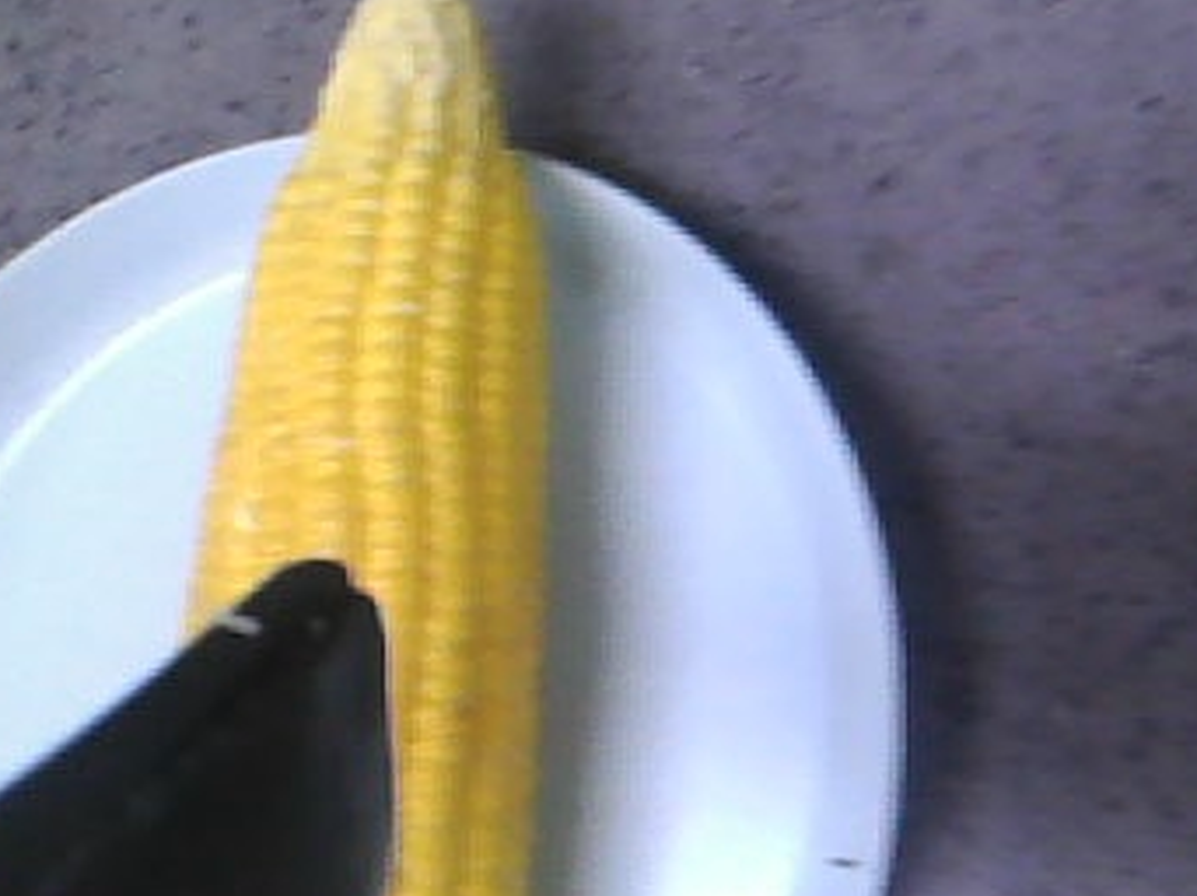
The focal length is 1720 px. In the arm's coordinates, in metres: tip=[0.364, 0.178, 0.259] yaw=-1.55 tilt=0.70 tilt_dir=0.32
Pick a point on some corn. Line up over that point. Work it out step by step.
Corn: pixel (386, 407)
Going straight down, the gripper lands at: (1117, 711)
Error right in the image ≈ -0.087 m
Error up in the image ≈ 0.039 m
Image right, in the arm's axes = (cos(yaw), sin(yaw)) = (cos(-1.55), sin(-1.55)) = (0.021, -1.000)
Image up, in the arm's axes = (-sin(yaw), cos(yaw)) = (1.000, 0.021)
Move = error right × image right + error up × image up = -0.087 × (0.021, -1.000) + 0.039 × (1.000, 0.021) = (0.037, 0.088) m
Goal = tip + move = (0.364, 0.178) + (0.037, 0.088) = (0.401, 0.266) m
Length of the move = √(0.037² + 0.088²) = 0.095 m
Already lined up (within 0.02 m)? 0.095 ≥ 0.02, so no
